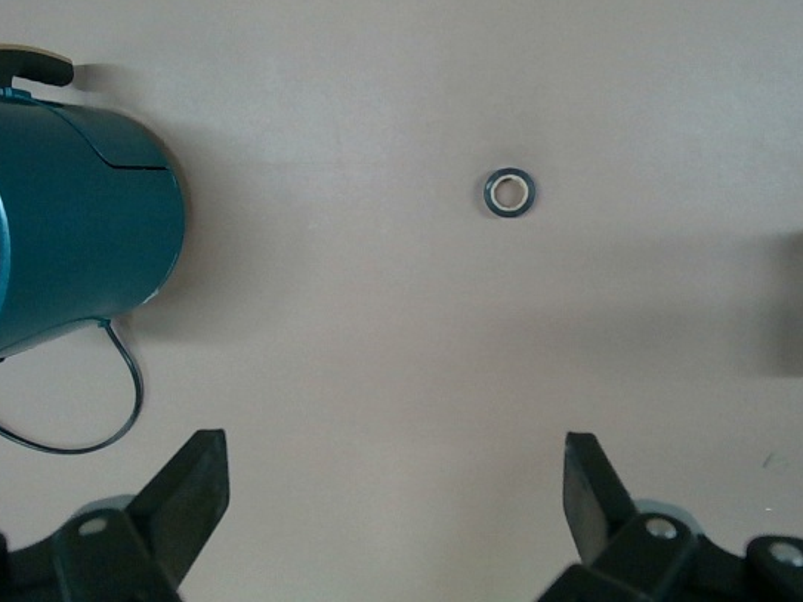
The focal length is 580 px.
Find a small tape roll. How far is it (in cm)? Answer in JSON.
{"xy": [502, 176], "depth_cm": 60.6}
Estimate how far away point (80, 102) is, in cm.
61.3
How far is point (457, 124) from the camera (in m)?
0.605
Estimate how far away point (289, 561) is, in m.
0.669
